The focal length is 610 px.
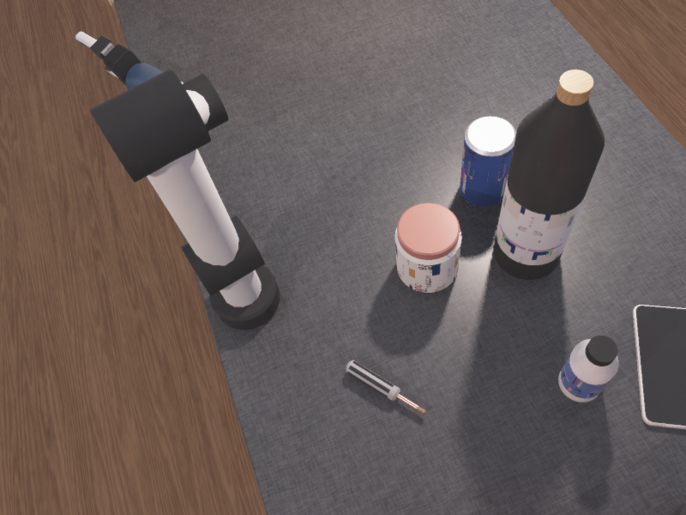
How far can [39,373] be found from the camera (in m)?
1.875

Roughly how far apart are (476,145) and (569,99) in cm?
21.6

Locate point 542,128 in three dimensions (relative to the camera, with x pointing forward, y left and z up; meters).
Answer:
(0.605, -0.196, 0.127)

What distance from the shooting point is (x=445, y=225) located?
2.467 feet

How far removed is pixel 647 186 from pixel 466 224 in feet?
0.853

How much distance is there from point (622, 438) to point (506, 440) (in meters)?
0.131

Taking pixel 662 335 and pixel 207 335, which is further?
pixel 207 335

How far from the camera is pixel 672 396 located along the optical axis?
71.2 centimetres

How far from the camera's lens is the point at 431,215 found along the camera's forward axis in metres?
0.762

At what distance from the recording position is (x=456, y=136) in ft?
3.110

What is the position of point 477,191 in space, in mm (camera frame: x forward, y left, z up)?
(847, -185, 90)

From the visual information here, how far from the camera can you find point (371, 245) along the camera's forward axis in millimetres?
867

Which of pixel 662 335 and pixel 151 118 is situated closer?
pixel 151 118

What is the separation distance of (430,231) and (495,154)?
132 millimetres

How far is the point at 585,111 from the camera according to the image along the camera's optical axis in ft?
1.917

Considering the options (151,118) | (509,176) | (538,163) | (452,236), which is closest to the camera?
(151,118)

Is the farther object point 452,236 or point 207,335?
point 207,335

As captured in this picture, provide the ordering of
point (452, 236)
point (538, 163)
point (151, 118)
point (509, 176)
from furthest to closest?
1. point (452, 236)
2. point (509, 176)
3. point (538, 163)
4. point (151, 118)

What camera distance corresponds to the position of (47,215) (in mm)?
2179

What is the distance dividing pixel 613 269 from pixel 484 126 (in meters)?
0.253

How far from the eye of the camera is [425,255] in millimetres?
736

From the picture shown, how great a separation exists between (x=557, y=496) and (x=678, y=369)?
212 millimetres

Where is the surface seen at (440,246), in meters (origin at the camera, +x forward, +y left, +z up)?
(0.738, -0.117, 0.013)
